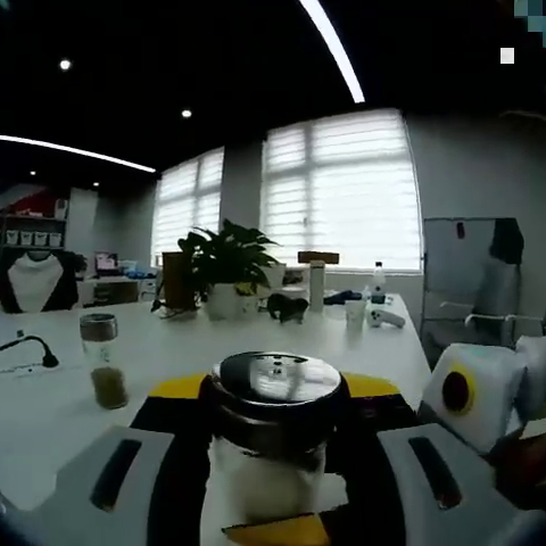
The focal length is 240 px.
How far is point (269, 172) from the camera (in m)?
2.684
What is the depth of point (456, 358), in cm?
9.7
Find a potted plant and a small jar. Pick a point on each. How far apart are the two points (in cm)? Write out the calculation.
Potted plant: at (226, 258), depth ≈ 85.7 cm
Small jar: at (98, 327), depth ≈ 22.4 cm
Gap in the image plane ≈ 11.6 cm
Depth gap = 85.7 - 22.4 = 63.3 cm
Total distance = √(gap in the image plane² + depth gap²) = √(11.6² + 63.3²) = 64.4 cm
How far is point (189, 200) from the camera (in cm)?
337.5
